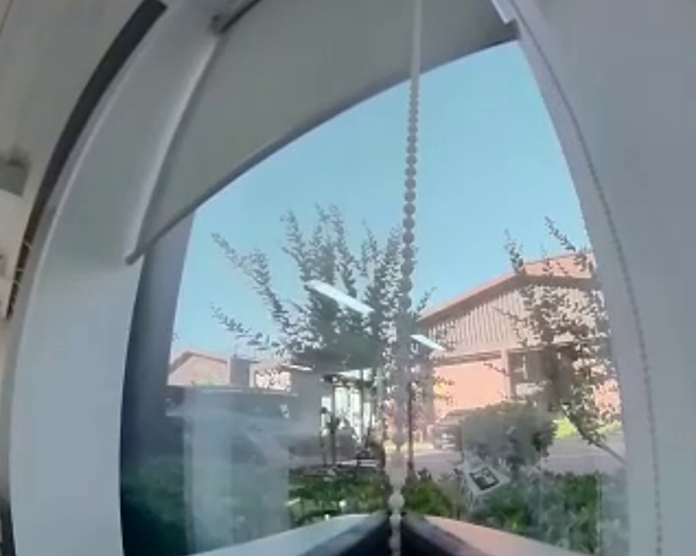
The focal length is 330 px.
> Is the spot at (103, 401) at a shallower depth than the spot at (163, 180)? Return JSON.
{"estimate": true}
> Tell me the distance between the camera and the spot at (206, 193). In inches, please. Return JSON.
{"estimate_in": 21.8}
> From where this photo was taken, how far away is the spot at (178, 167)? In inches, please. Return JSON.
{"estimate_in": 27.9}
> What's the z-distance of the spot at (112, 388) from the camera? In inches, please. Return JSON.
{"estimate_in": 23.1}
